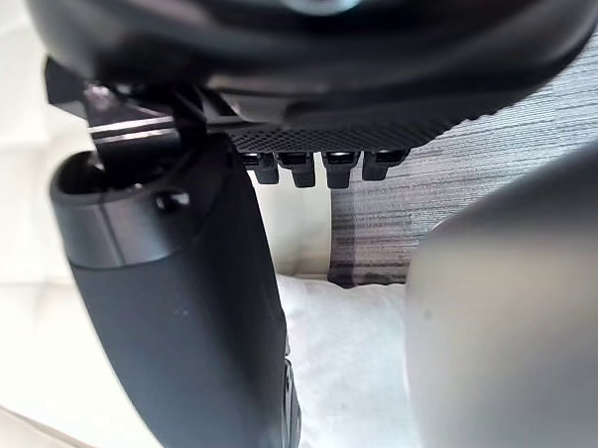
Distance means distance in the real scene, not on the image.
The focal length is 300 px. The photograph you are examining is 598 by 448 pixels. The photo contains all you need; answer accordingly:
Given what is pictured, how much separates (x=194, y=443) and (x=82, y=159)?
6.1 centimetres

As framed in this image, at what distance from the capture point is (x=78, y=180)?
0.050 m

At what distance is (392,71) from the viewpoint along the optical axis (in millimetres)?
50

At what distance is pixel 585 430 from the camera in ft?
0.331

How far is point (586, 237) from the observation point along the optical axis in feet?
0.398

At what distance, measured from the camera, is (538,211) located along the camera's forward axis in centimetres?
13.7

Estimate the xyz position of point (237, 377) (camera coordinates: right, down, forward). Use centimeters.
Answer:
(-1.2, 3.1, 6.0)

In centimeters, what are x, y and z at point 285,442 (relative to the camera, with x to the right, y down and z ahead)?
(-0.4, 5.9, 8.0)

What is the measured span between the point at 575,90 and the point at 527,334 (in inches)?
23.63

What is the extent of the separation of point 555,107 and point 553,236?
0.543 m

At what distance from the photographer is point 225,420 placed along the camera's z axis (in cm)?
6.2

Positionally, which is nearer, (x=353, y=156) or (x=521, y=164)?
(x=353, y=156)

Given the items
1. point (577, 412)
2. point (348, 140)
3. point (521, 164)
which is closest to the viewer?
point (348, 140)

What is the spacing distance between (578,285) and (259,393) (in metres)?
0.122

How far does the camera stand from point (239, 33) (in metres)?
0.044

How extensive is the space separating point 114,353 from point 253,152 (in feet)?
0.189

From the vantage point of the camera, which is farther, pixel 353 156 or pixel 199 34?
pixel 353 156

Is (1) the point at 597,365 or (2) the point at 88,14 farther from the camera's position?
(1) the point at 597,365

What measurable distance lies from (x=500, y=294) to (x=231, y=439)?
0.142m

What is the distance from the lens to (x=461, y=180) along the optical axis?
54.4 cm

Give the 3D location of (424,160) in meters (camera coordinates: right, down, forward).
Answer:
(0.245, -0.123, 0.574)

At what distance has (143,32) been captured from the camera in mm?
44

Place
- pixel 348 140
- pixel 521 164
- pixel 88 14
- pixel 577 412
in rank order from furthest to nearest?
pixel 521 164 → pixel 577 412 → pixel 348 140 → pixel 88 14
